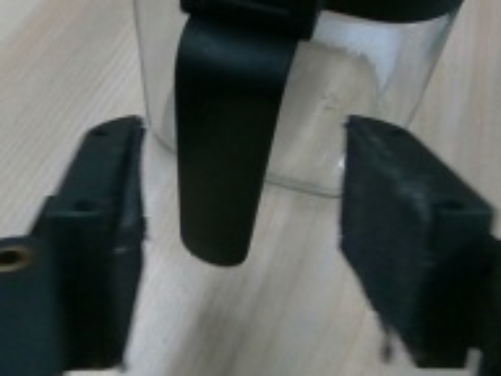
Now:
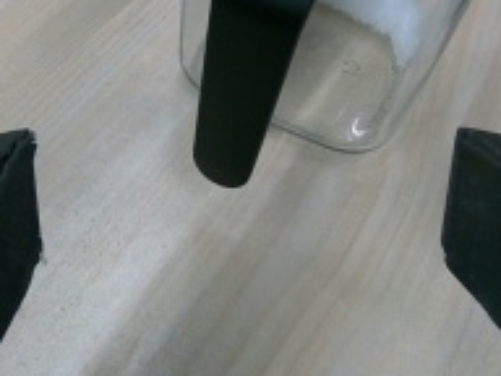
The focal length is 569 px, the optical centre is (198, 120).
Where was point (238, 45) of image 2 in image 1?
[213, 123]
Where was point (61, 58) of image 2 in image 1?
[21, 142]
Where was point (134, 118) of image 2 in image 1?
hidden
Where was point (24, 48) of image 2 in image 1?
out of view
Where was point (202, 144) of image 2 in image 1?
[189, 228]
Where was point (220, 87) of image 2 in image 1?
[200, 168]
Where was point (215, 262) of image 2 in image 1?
[224, 348]
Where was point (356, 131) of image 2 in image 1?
hidden
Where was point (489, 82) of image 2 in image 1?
[474, 91]
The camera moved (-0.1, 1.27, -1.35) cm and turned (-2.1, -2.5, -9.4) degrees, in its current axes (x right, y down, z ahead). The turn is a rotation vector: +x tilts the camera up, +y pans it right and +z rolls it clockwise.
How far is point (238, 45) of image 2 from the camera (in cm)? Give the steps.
Match in image 1: (213, 123)
Lens distortion: small
Without the rotation = (213, 123) rotated by (2.1, 2.5, 9.4) degrees = (239, 107)
Disparity in y = 107 - 45 = 62 px
Pixels from centre = 107 - 120 = -13 px
Depth = (focal length * move down - pixels from centre * move ahead) / disparity = (569 * 1.27 - (-13) * (-1.35)) / 62 = (722.63 - 17.55) / 62 = 705.08 / 62 = 11.4 cm
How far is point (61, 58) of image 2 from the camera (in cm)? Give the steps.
Match in image 1: (21, 142)
Lens distortion: small
Without the rotation = (21, 142) rotated by (2.1, 2.5, 9.4) degrees = (48, 94)
Disparity in y = 94 - 58 = 36 px
Pixels from centre = 94 - 120 = -26 px
Depth = (focal length * move down - pixels from centre * move ahead) / disparity = (569 * 1.27 - (-26) * (-1.35)) / 36 = (722.63 - 35.1) / 36 = 687.53 / 36 = 19.1 cm
